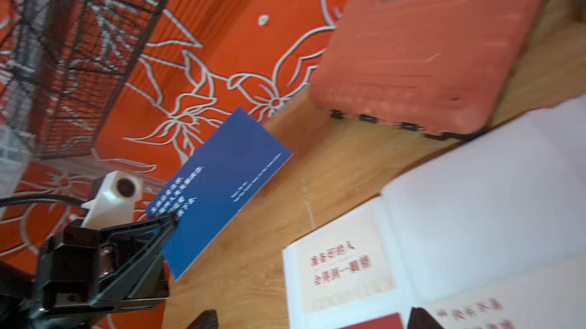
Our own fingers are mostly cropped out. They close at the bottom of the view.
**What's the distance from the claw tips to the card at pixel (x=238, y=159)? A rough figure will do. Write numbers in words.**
Nineteen centimetres.

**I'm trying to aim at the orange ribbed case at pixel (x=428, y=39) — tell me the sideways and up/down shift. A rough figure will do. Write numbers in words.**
Thirteen centimetres to the right, eleven centimetres up.

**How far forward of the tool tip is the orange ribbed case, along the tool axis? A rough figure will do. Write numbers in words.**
Twenty-seven centimetres.

